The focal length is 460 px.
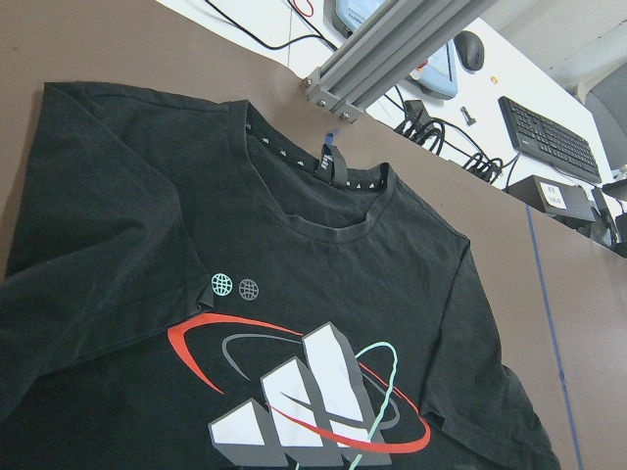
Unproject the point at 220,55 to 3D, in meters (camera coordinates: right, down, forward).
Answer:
(-0.090, -0.176, 0.440)

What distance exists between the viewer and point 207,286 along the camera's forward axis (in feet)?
1.113

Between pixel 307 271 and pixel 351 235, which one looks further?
pixel 351 235

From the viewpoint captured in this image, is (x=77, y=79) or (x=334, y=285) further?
(x=334, y=285)

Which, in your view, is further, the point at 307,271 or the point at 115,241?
the point at 307,271

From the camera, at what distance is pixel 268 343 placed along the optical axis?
35.6 cm

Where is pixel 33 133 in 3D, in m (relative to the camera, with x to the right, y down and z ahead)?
(-0.192, -0.071, 0.311)

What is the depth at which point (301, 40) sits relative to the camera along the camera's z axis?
70.6cm

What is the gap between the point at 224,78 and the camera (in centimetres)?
43.2

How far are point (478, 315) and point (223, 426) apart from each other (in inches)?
12.94

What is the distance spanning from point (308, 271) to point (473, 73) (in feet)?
2.797

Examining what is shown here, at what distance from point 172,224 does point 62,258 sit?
0.298 feet

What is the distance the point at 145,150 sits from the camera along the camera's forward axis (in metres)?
0.349

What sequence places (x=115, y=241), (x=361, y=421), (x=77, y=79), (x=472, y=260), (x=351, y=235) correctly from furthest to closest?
(x=472, y=260)
(x=351, y=235)
(x=361, y=421)
(x=77, y=79)
(x=115, y=241)

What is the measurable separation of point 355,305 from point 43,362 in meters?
0.260

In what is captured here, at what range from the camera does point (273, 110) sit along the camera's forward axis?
456 millimetres

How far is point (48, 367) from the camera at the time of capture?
0.843 ft

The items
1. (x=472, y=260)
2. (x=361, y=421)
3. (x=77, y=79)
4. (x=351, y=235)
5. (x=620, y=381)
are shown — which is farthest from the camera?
(x=620, y=381)

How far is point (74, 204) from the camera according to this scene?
293 millimetres

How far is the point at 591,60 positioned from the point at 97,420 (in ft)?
7.945

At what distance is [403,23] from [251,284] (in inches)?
10.35

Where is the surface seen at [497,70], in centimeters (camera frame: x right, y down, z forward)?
(46.4, -42.5, 115.2)

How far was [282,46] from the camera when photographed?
2.216 ft
